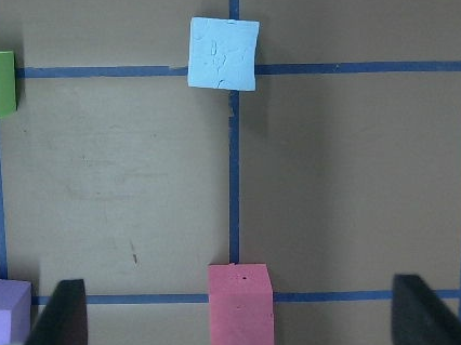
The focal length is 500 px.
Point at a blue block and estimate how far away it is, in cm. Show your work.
Position in the image: (221, 43)
Opposite edges: (220, 87), (225, 19)
Apparent size = √((225 − 220)² + (87 − 19)²) = 68 px
Physical size ≈ 5.8 cm
Depth = focal length × physical size ÷ apparent size = 500 × 5.8 ÷ 68 = 42.6 cm
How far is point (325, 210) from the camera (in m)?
0.51
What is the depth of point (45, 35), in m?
0.49
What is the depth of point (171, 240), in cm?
51.7
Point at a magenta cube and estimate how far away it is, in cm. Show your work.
Position in the image: (240, 290)
Opposite edges: (210, 309), (272, 307)
Apparent size = √((272 − 210)² + (309 − 307)²) = 62 px
Physical size ≈ 5.7 cm
Depth = focal length × physical size ÷ apparent size = 500 × 5.7 ÷ 62 = 46.0 cm
